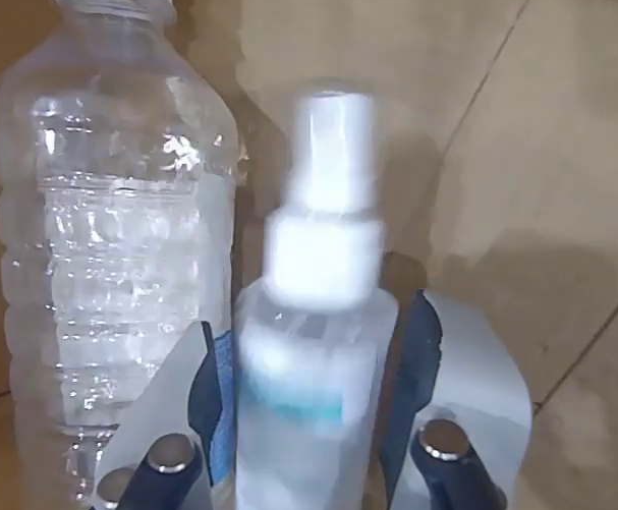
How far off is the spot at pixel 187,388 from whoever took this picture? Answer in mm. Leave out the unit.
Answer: 95
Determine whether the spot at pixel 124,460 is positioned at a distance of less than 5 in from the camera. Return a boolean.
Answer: true
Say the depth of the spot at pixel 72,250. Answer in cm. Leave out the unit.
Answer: 12.0
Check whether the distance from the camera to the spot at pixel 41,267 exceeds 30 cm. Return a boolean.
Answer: false
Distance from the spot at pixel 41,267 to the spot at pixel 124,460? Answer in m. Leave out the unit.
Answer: 0.061
